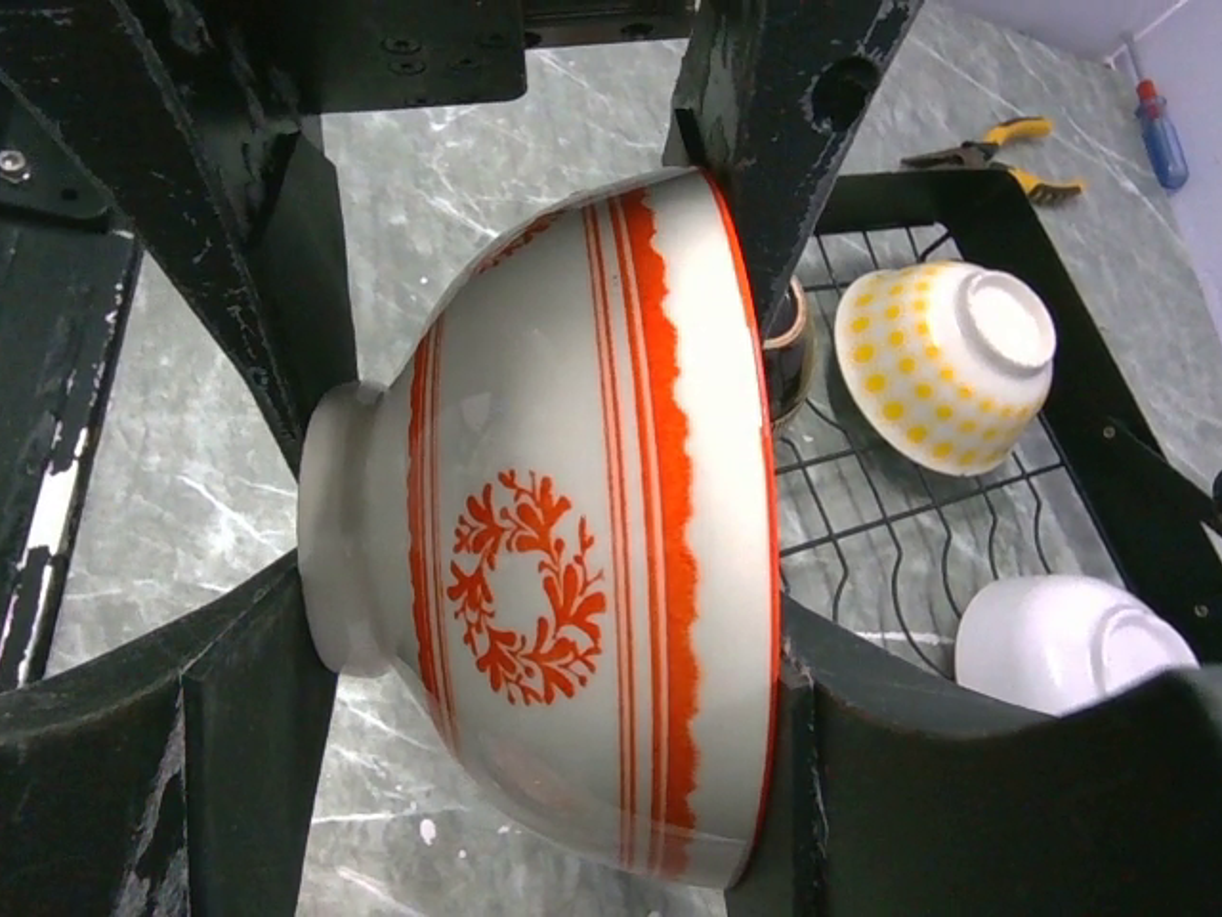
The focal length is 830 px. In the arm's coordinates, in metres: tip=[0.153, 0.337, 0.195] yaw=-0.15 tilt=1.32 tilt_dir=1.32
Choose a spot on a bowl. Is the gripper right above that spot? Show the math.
Bowl: pixel (942, 325)
Spot straight below the gripper: (523, 558)
Gap right in the image: about 0.240 m
Gap up in the image: about 0.174 m
Image right, in the arm's axes = (cos(yaw), sin(yaw)) = (cos(-0.15), sin(-0.15)) = (0.989, -0.149)
Image up, in the arm's axes = (-sin(yaw), cos(yaw)) = (0.149, 0.989)
Move = gap right * image right + gap up * image up = 0.240 * (0.989, -0.149) + 0.174 * (0.149, 0.989) = (0.263, 0.136) m
Target = tip + move = (0.153, 0.337) + (0.263, 0.136) = (0.416, 0.473) m
Length of the move = sqrt(0.263^2 + 0.136^2) = 0.296 m
Lined up (within 0.02 m)? 0.296 >= 0.02, so no
